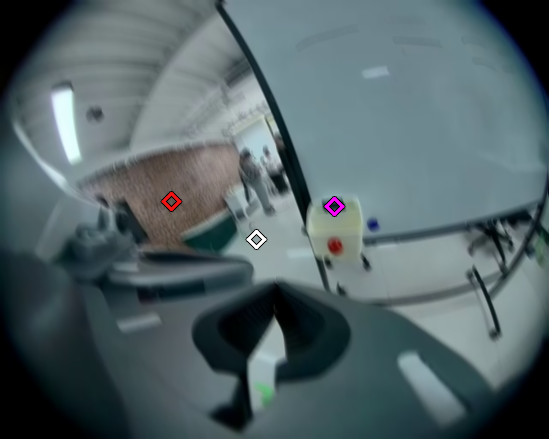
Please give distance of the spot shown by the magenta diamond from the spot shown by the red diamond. Approx. 3.36m
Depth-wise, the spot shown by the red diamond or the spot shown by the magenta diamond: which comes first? The spot shown by the magenta diamond
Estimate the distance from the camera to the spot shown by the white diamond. Approx. 2.36m
